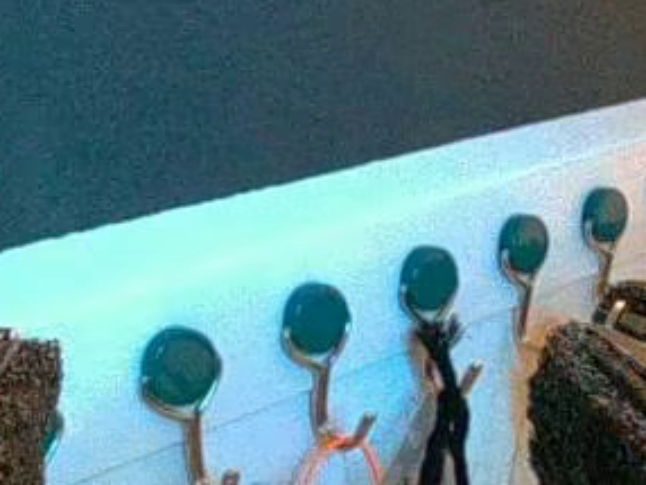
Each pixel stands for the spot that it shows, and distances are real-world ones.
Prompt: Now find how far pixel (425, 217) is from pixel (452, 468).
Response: 70 millimeters.

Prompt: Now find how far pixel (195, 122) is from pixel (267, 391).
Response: 68 millimeters.

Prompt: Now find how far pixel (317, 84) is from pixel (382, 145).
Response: 27 millimeters.

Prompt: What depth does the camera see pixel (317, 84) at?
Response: 232 millimeters.

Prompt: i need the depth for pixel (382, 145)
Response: 247 millimeters.

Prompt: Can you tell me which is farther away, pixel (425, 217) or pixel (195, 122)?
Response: Pixel (425, 217).

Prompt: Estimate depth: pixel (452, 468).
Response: 262 millimeters.

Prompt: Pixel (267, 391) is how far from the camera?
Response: 225 millimeters.

